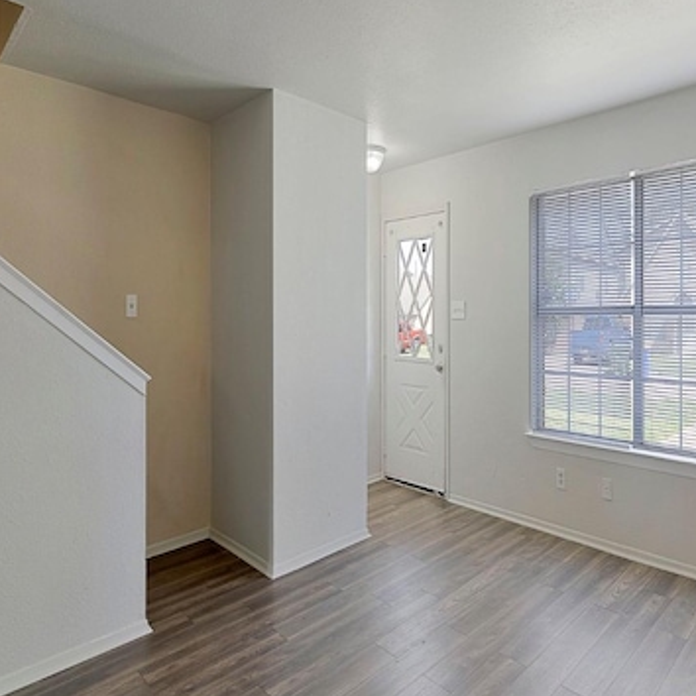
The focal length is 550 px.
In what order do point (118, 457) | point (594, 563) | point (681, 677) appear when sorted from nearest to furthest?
point (681, 677) → point (118, 457) → point (594, 563)

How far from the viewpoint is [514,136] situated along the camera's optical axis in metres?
3.50

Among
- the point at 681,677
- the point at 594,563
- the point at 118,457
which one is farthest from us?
the point at 594,563

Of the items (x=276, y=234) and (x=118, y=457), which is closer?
(x=118, y=457)

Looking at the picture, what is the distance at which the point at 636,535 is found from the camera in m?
2.98

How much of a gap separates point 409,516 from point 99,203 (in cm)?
272

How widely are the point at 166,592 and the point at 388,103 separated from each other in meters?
2.83

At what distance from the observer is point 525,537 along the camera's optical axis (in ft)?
11.0

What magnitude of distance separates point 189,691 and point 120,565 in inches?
24.4

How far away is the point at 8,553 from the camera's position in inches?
88.1

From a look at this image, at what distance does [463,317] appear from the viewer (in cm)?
390

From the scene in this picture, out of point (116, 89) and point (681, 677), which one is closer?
point (681, 677)

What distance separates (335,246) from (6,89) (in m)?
1.79

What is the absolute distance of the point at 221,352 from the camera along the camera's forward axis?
3.49 m

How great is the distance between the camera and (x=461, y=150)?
3.84 metres

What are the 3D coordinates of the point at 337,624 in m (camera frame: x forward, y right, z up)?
(2.54, -0.02, -1.22)

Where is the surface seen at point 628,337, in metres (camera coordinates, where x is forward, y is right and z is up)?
(3.04, 1.64, 0.07)

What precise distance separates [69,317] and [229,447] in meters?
1.38

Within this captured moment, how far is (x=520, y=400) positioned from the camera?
3554 millimetres

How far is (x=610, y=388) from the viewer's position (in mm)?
3142

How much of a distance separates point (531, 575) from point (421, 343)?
1.91m

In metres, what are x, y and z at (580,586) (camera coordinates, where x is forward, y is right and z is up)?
(2.72, 1.19, -1.19)
